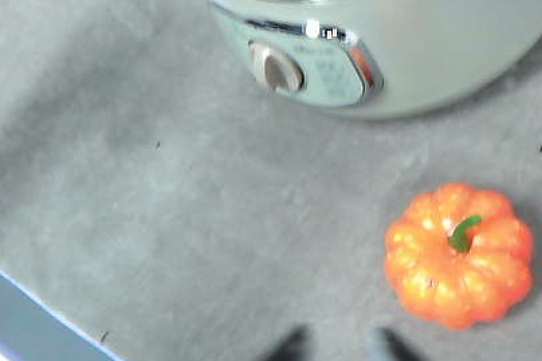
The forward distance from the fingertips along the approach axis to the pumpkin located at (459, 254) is 18 centimetres.
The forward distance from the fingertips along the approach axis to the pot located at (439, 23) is 23 centimetres.
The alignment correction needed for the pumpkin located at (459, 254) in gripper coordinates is 6 centimetres right and 6 centimetres down.
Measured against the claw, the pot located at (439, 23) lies right.
